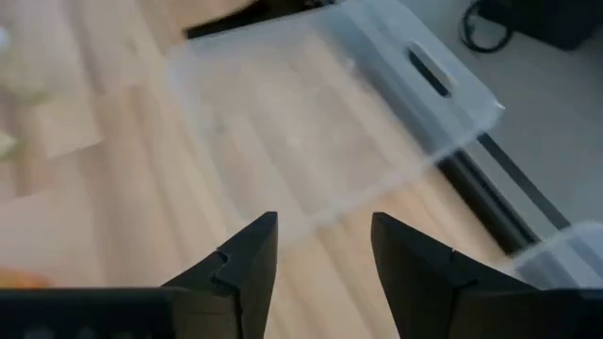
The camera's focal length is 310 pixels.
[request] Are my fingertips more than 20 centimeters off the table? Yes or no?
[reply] No.
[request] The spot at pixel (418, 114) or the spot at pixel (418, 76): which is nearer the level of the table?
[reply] The spot at pixel (418, 114).
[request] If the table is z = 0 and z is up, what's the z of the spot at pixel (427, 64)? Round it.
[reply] 6 centimeters.
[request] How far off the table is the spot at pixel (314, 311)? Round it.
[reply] 0 centimeters.
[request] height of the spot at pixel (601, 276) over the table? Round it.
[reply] 5 centimeters.
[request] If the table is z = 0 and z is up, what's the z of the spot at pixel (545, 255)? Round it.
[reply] 3 centimeters.
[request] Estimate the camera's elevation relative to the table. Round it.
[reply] 23 centimeters.
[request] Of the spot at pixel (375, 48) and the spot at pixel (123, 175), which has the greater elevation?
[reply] The spot at pixel (375, 48).
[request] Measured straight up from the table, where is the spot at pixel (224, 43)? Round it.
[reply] 8 centimeters.
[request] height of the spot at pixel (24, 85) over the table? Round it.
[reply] 2 centimeters.
